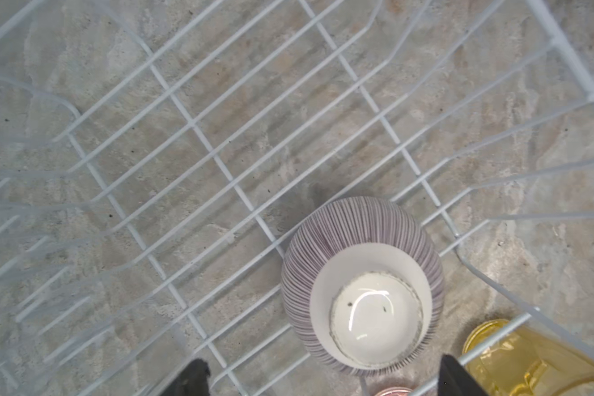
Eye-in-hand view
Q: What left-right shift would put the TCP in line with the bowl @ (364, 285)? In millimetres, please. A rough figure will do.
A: 27 millimetres to the right
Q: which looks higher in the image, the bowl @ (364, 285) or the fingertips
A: The bowl @ (364, 285)
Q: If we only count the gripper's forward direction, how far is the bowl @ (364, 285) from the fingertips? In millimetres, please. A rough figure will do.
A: About 62 millimetres
